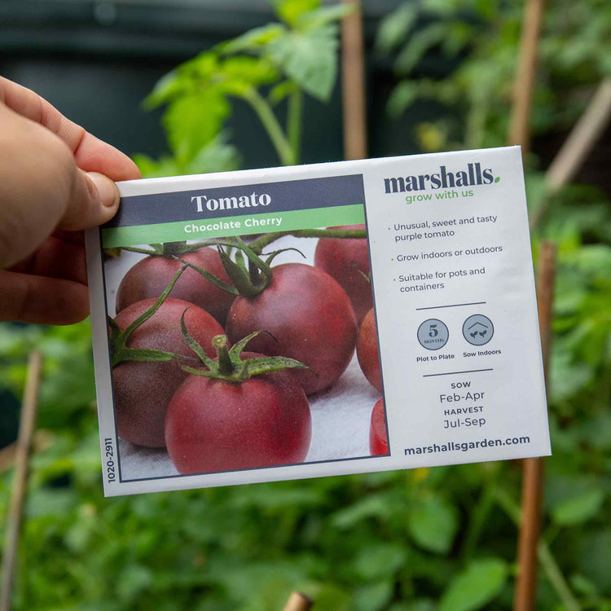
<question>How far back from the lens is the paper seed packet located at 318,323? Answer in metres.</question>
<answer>0.332 metres, roughly.</answer>
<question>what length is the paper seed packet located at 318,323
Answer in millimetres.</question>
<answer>151 millimetres, roughly.</answer>
